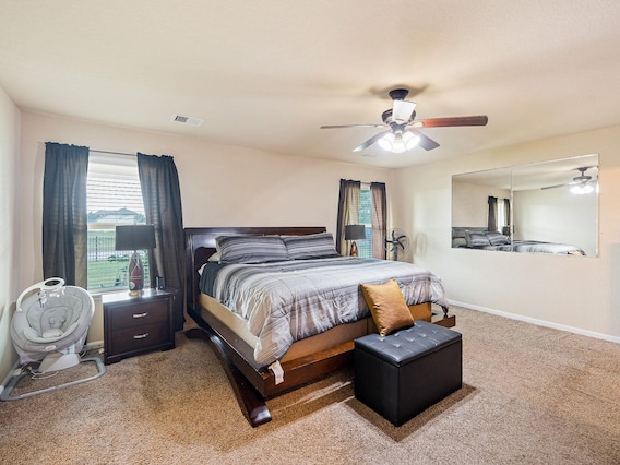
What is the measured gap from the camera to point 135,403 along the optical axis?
2.33 m

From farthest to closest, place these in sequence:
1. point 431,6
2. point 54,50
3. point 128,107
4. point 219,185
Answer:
point 219,185 → point 128,107 → point 54,50 → point 431,6

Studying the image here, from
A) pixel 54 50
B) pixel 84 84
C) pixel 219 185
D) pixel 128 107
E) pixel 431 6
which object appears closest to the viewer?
pixel 431 6

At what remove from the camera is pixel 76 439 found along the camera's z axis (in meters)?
1.96

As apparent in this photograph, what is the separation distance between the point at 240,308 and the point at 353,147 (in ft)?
9.23

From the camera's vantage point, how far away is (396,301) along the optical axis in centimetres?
255

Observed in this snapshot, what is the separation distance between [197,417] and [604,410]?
110 inches

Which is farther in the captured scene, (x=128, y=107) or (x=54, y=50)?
(x=128, y=107)

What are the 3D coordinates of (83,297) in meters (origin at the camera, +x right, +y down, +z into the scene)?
(-2.06, 0.60, 2.94)

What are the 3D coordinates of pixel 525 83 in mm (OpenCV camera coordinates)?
(1675, -1155, 2341)

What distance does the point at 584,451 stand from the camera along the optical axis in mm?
1692

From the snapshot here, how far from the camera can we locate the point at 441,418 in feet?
6.66

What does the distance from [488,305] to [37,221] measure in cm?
561

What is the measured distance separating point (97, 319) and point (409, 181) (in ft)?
16.7

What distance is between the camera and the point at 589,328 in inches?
137

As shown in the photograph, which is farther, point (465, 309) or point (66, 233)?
point (465, 309)

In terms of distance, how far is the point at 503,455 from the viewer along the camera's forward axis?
5.53ft

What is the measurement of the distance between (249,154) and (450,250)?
351cm

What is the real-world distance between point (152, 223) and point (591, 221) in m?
5.10

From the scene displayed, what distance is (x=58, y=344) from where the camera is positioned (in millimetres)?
2652

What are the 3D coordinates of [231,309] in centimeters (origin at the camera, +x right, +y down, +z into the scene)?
(-67, 66, 271)

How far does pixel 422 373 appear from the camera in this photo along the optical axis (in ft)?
6.81

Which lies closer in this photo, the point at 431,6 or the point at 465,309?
the point at 431,6
